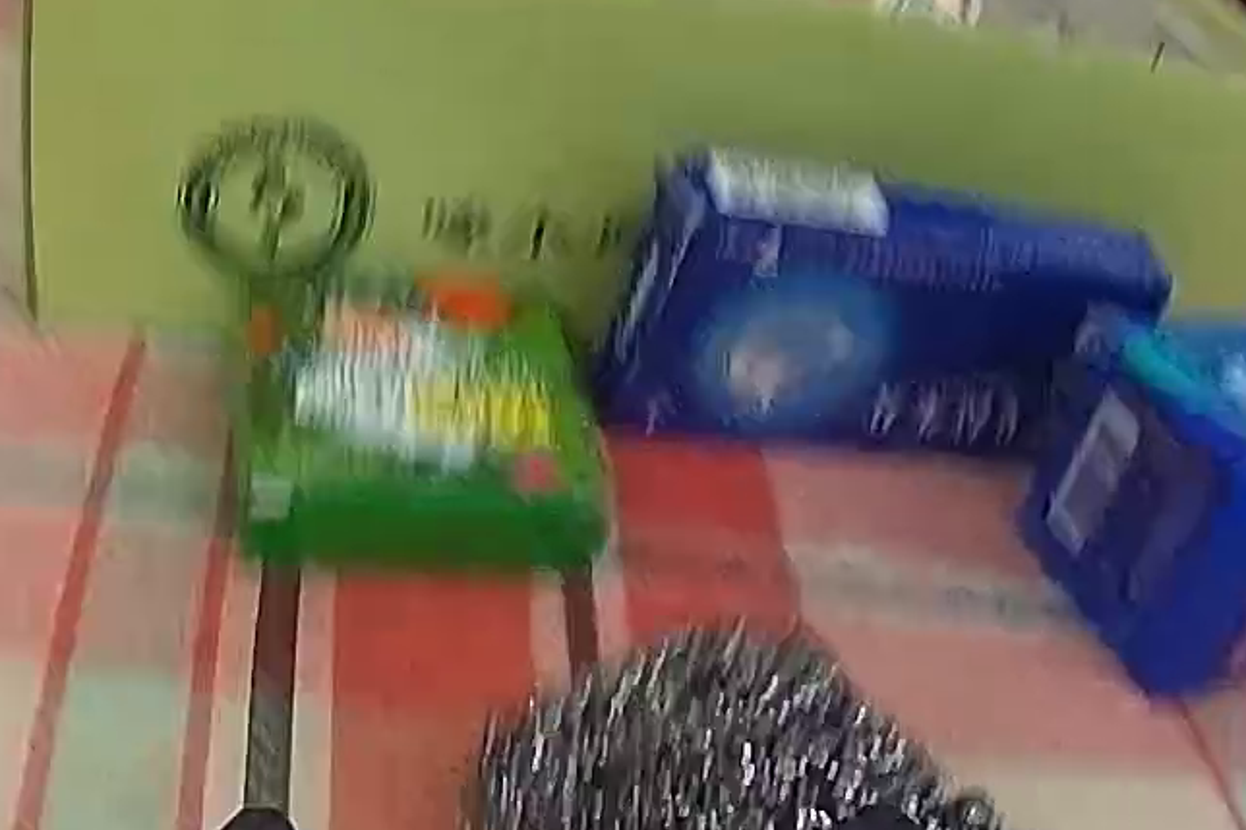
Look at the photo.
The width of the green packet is 2.4 in.
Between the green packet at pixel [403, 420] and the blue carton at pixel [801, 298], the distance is 3.0 in.
